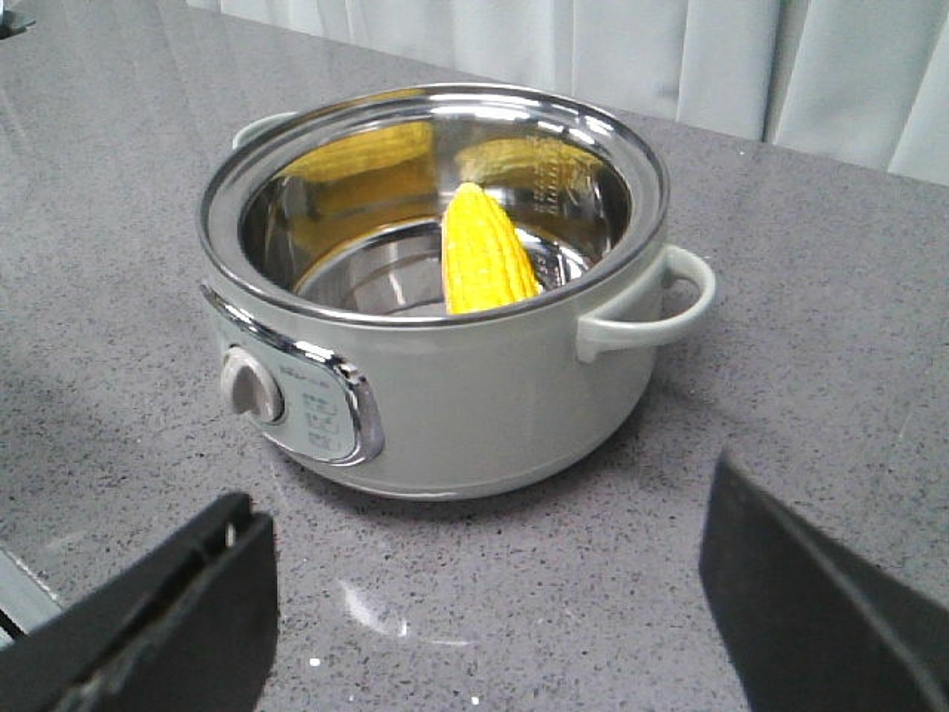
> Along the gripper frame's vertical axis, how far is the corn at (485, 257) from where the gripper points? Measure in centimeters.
Move 2.6 centimeters down.
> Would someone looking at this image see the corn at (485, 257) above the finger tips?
Yes.
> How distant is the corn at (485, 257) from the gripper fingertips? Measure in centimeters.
Looks like 28.6 centimeters.
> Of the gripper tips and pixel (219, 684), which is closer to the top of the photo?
The gripper tips are closer to the top edge than pixel (219, 684).
